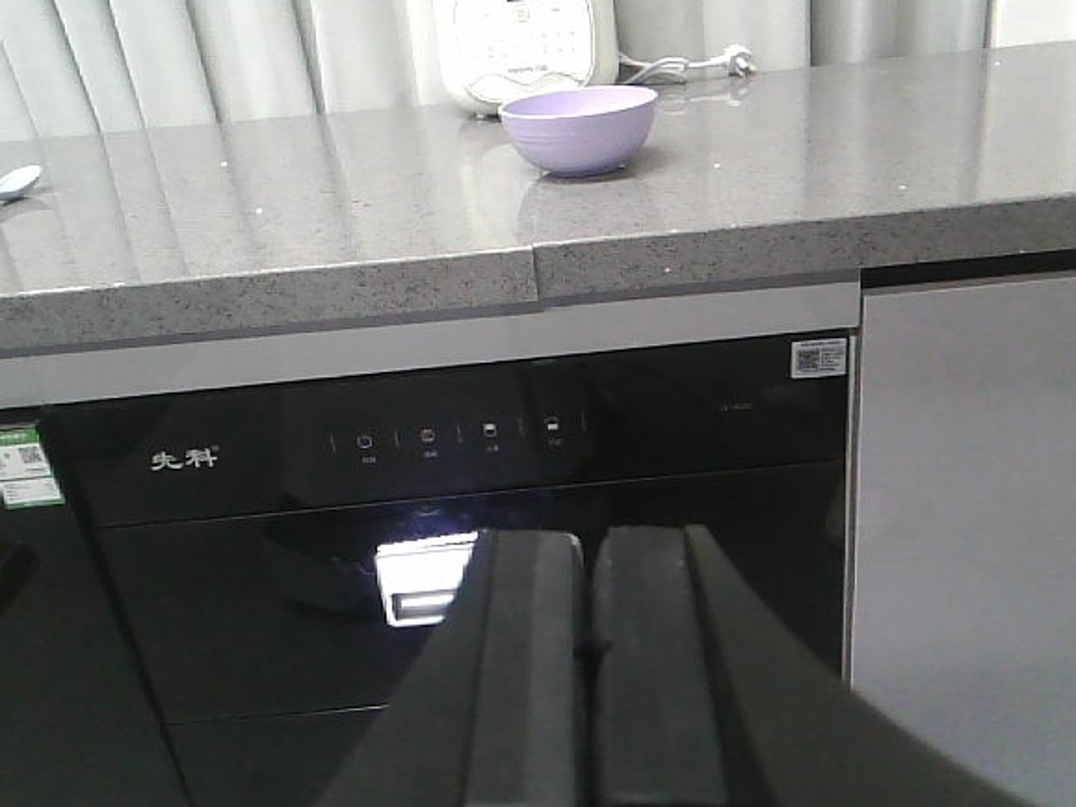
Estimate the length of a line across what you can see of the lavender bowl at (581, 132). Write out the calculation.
Physical size ≈ 11.7 cm
Opposite edges: (511, 141), (653, 123)
Size in the image = √((653 - 511)² + (141 - 123)²) = 143 px
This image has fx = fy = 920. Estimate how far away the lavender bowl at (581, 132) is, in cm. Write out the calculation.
Depth = focal length · physical size / size in the image = 920 · 11.7 / 143 = 75.3 cm
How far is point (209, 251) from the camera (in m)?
0.674
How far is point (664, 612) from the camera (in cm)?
9.4
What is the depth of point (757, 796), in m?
0.067
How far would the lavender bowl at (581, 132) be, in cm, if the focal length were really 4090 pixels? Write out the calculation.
Depth = focal length · physical size / size in the image = 4090 · 11.7 / 143 = 334.6 cm
